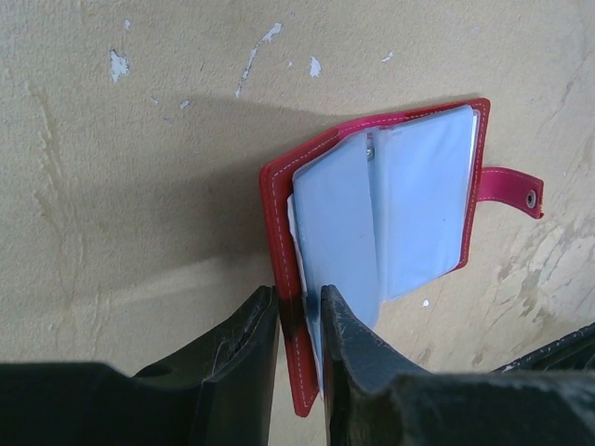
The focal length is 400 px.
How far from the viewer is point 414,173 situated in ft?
0.621

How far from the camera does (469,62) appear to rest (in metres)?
0.195

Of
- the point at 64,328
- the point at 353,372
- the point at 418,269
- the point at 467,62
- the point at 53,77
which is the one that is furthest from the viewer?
the point at 418,269

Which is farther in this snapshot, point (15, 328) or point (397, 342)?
point (397, 342)

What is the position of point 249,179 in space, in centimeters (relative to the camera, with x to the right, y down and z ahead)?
(-1.9, -1.7, 16.2)

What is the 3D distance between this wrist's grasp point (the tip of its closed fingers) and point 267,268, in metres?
0.037

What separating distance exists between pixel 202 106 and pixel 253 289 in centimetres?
8.2

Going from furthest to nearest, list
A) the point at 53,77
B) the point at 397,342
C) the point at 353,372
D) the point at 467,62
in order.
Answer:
the point at 397,342, the point at 467,62, the point at 53,77, the point at 353,372

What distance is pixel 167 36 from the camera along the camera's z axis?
0.427 feet

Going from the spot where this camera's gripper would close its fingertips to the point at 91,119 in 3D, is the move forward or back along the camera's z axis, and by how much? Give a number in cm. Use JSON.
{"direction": "back", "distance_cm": 2.0}

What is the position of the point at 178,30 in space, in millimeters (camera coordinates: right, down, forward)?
(-38, -62, 131)

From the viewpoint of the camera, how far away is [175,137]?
0.142 meters

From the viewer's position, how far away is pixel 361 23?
16.0 cm

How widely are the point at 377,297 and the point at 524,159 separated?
138mm

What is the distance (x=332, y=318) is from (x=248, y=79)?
9.2 centimetres

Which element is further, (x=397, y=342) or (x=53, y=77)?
(x=397, y=342)

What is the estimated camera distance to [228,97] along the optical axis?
146 mm

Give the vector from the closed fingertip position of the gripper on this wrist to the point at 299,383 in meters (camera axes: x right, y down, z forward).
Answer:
(0.000, 0.034, 0.002)

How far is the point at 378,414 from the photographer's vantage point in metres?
0.041

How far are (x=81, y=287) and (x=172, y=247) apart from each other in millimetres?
34

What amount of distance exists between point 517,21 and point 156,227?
204 millimetres

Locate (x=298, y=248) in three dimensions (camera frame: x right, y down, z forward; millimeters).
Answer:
(1, 9, 141)

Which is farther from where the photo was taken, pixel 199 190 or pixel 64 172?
pixel 199 190

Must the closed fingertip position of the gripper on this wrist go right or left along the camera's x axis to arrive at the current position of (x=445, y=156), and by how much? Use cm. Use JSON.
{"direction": "right", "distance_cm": 7.3}

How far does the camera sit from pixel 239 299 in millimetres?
180

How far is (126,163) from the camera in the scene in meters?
0.138

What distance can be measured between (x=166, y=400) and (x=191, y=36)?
12.3cm
